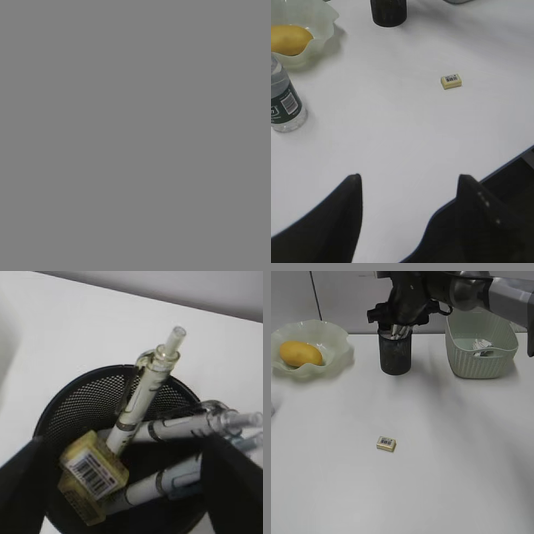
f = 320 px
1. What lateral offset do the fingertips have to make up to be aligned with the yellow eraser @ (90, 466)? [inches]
left by 0.7 inches
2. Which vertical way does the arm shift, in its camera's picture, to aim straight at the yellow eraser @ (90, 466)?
down
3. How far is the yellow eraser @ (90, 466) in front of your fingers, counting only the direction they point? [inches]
1.4 inches
